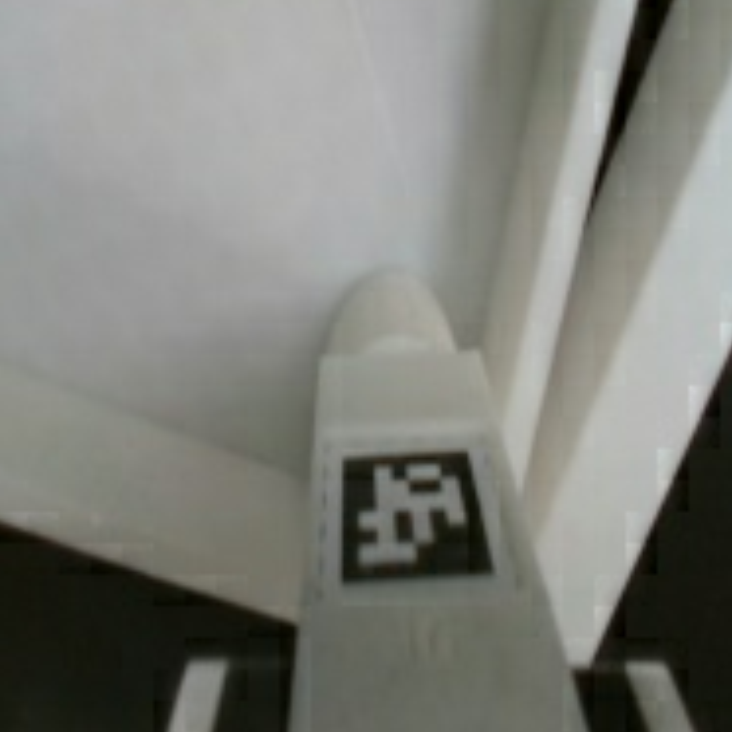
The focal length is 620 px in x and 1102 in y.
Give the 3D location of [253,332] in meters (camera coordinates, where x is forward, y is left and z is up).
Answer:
(0.151, 0.027, 0.005)

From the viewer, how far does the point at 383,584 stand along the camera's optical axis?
0.07m

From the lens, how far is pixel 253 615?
6.65 inches

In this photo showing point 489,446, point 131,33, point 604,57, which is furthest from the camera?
point 131,33

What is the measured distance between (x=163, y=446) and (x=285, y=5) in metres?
0.06

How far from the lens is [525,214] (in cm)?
13.3

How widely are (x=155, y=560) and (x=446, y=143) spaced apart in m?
0.08

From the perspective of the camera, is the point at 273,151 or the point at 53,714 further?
the point at 53,714

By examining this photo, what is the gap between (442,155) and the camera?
0.14 m

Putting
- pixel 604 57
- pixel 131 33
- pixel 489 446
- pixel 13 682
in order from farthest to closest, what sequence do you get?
1. pixel 13 682
2. pixel 131 33
3. pixel 604 57
4. pixel 489 446

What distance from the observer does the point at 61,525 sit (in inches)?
5.16

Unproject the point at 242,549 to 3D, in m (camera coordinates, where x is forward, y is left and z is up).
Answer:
(0.137, 0.027, -0.023)

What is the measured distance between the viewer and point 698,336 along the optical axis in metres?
0.12

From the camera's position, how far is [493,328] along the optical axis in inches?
5.60

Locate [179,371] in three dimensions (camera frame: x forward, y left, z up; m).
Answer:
(0.152, 0.045, -0.001)

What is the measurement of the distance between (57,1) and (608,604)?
0.14 meters

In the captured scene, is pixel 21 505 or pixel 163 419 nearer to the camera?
pixel 21 505

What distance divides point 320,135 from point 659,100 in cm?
7.3

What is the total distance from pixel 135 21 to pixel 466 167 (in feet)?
0.24

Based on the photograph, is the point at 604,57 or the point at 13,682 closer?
the point at 604,57

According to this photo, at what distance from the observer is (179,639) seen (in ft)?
0.56

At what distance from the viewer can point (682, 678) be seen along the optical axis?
0.17 m

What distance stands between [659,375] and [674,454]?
11 millimetres
